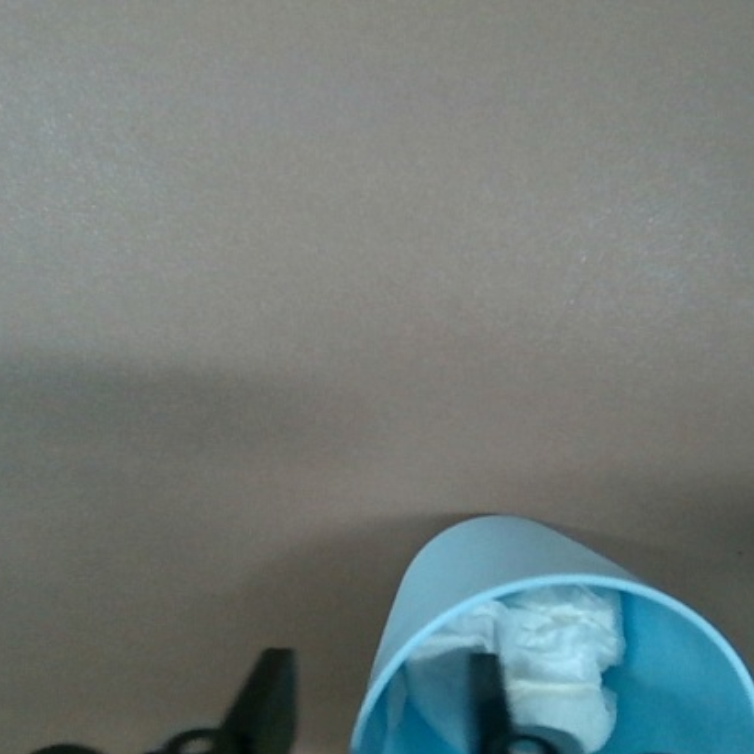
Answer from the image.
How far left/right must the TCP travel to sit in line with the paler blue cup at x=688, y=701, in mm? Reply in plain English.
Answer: Seen from the wrist camera, the paler blue cup at x=688, y=701 is offset from the fingertips by 70mm to the right.
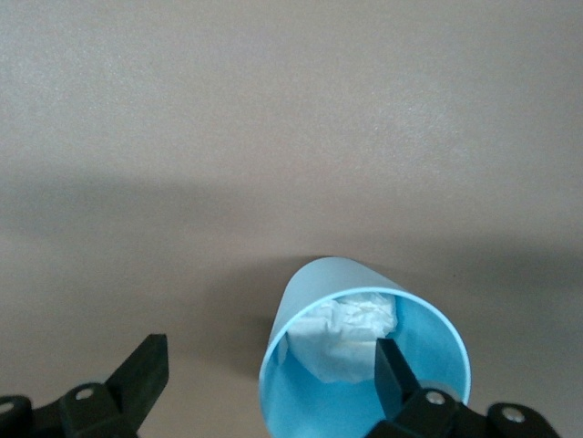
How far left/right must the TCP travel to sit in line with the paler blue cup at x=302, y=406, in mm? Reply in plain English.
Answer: Seen from the wrist camera, the paler blue cup at x=302, y=406 is offset from the fingertips by 14mm to the right.
